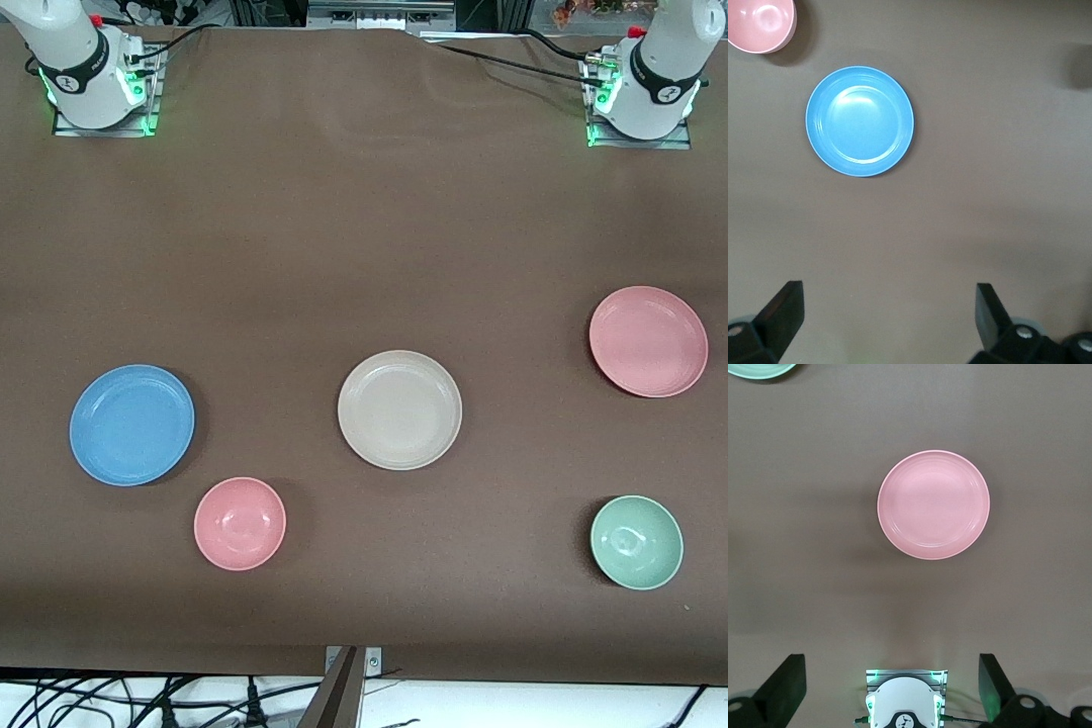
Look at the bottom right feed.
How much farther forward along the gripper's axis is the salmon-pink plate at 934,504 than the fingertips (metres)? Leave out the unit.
0.387
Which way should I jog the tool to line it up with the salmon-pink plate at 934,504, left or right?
right
